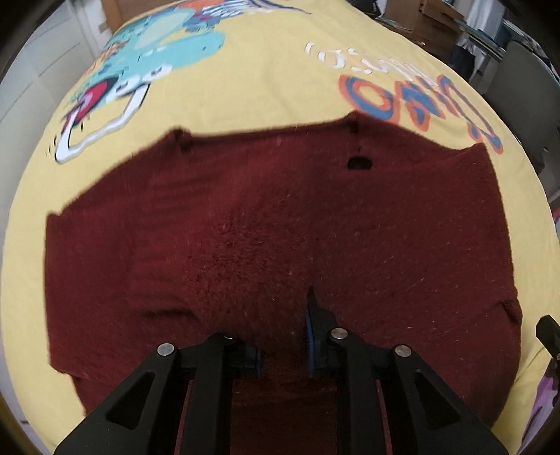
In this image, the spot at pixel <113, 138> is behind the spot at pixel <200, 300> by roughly 0.12 metres.
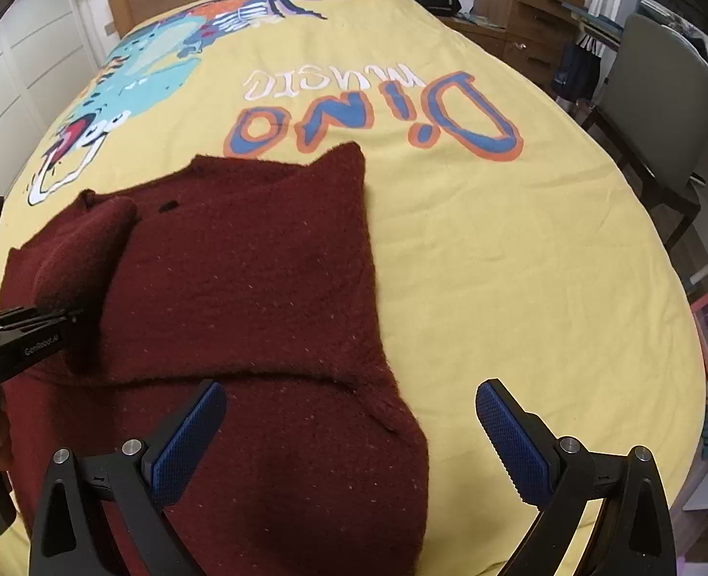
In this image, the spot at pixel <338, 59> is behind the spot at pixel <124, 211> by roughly 0.20 metres.
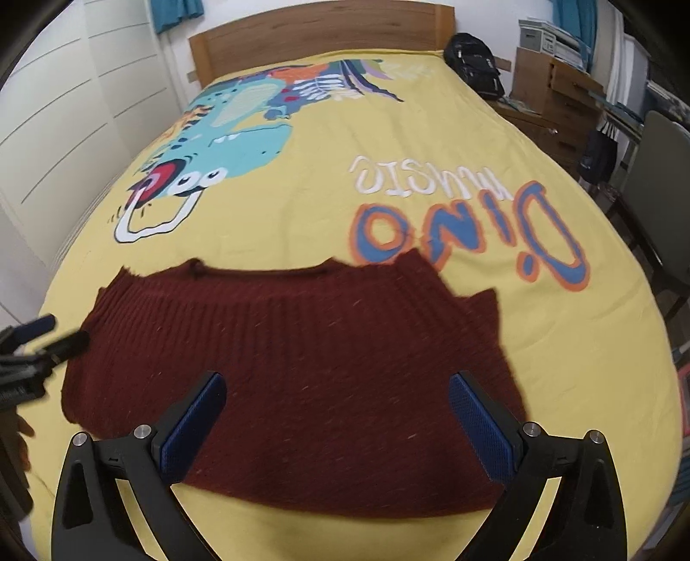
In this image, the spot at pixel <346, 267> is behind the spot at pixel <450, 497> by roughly 0.12 metres.
